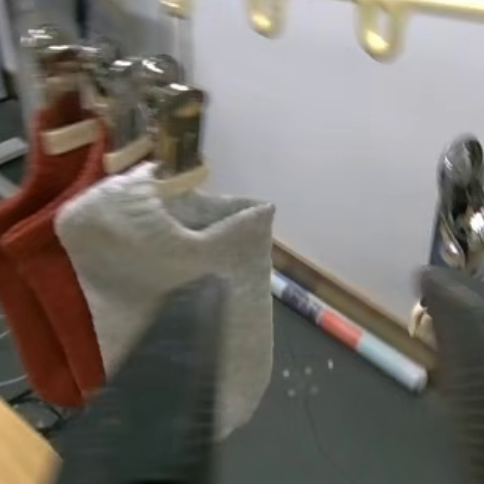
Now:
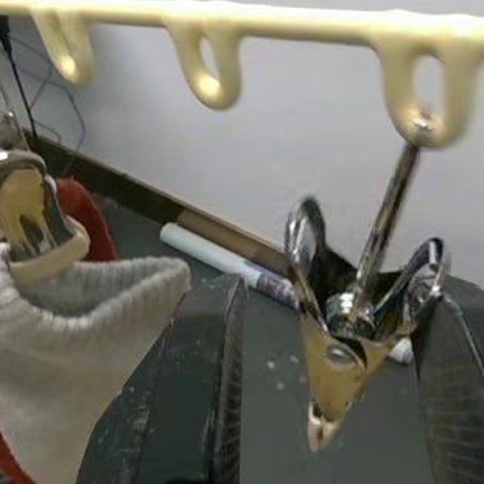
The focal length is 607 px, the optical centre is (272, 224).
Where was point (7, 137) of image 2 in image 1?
[171, 75]
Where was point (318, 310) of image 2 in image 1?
moved
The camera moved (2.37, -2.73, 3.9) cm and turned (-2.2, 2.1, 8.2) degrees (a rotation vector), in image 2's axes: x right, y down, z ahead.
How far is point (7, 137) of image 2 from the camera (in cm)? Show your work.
Same point in image 1: (171, 75)
Lens distortion: small
Without the rotation = (171, 75) rotated by (2.2, -2.1, -8.2) degrees = (125, 67)
Shift in x = 125 - 7 = 118 px
Pixels from centre = 125 - 272 = -147 px
Depth = (focal length * move right - pixels from centre * move ahead) / shift = (607 * 2.37 - (-147) * 3.9) / 118 = (1438.59 - (-573.3)) / 118 = 2011.89 / 118 = 17.0 cm
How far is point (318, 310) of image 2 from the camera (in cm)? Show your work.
Same point in image 1: it moved, so can't triangulate
Estimated depth ≈ 10.0 cm
